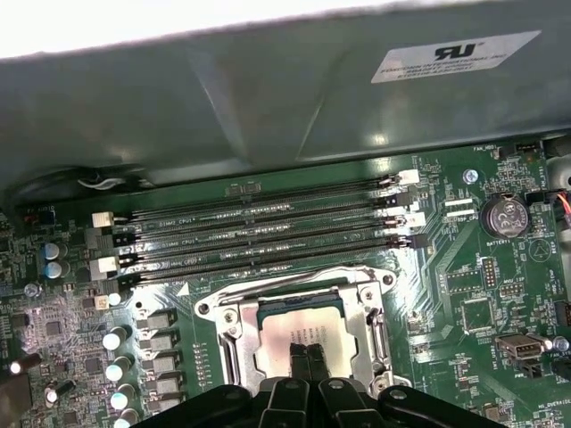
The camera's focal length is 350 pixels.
Input: Which way, right or left, should the robot turn its wrist to bring the round coin battery near (501, 217) to the middle of the picture?
(A) left (B) right
Output: (B) right
Input: If every pixel's y were replaced by height minus y, which side would the round coin battery near (501, 217) land on, left or right?
(A) left (B) right
Output: (B) right
